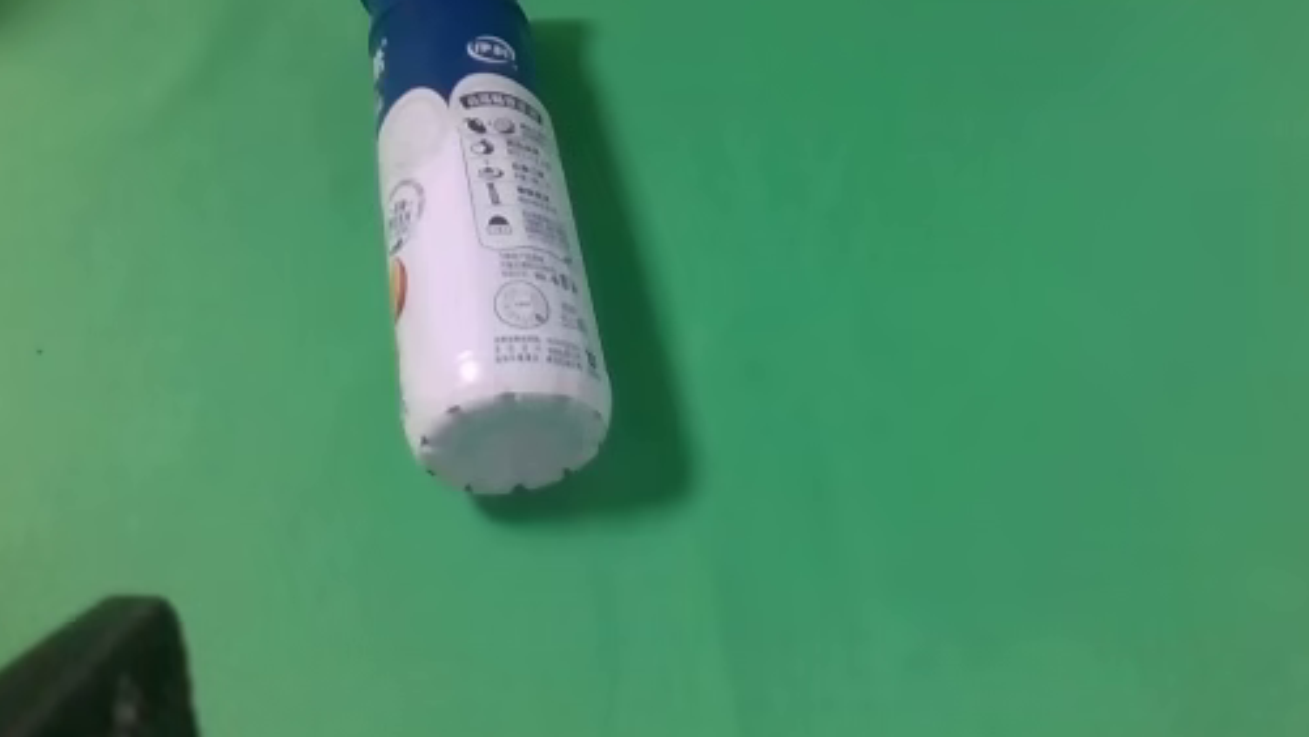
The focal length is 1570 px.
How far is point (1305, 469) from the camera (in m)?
0.41
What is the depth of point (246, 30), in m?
0.51
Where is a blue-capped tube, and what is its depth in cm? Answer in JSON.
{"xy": [479, 262], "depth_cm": 38.4}
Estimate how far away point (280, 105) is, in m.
0.49
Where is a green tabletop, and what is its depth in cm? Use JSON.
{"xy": [1085, 142], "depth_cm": 48.3}
